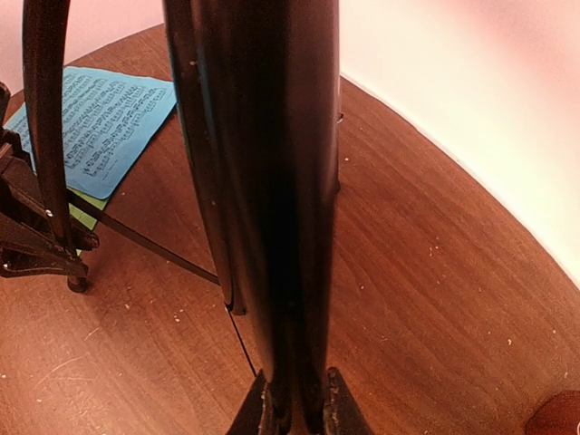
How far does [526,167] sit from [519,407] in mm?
290

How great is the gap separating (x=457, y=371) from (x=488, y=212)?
207 mm

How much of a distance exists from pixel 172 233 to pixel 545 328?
0.430 metres

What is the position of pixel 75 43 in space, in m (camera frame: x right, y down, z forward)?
(-0.420, -0.331, 0.420)

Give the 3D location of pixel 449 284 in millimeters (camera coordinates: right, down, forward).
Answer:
(159, 70, 283)

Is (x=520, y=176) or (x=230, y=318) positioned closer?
(x=230, y=318)

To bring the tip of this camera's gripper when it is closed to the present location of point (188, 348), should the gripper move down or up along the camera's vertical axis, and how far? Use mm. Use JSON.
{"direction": "down", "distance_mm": 53}

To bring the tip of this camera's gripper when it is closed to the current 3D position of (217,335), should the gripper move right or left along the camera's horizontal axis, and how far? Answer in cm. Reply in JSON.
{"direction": "left", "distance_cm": 6.4}

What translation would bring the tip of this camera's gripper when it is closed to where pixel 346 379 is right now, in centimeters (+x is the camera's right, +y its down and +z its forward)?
(4.1, 8.0, 13.4)

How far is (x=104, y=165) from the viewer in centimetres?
30.5

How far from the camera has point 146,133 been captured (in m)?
0.336

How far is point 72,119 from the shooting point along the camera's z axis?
0.341 m

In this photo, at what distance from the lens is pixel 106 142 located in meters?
0.326

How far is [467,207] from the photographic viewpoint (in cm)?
34.0

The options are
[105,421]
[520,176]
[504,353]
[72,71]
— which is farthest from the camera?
[72,71]

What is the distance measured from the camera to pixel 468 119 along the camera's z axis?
35.3 centimetres

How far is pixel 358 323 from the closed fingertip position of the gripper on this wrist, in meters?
0.174

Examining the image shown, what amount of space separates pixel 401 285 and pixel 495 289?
0.402ft

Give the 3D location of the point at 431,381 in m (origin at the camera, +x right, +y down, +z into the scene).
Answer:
(0.123, 0.148, 0.230)

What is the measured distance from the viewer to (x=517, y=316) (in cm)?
27.0

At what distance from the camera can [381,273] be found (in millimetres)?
282

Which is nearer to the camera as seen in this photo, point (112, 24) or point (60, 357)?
point (60, 357)

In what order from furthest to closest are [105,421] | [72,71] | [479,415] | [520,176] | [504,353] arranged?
1. [72,71]
2. [520,176]
3. [504,353]
4. [479,415]
5. [105,421]

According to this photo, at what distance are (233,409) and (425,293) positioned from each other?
0.667 ft

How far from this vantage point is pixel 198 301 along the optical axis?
0.809 ft

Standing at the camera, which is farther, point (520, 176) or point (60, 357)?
point (520, 176)

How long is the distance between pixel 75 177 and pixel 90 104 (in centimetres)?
14.0
